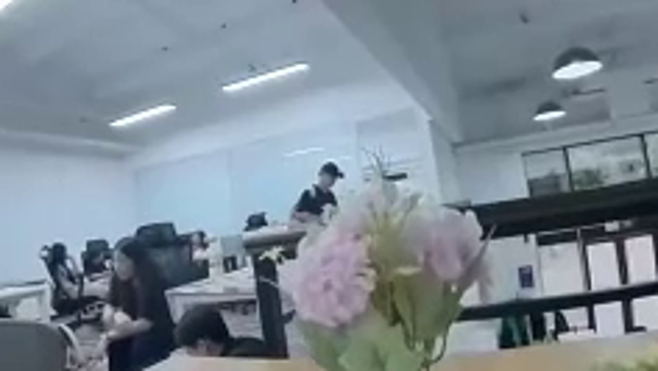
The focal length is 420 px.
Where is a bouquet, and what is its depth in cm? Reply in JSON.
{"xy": [377, 280], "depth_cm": 21.2}
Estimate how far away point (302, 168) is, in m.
5.681
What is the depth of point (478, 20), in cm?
535.3
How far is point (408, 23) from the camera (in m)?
3.375
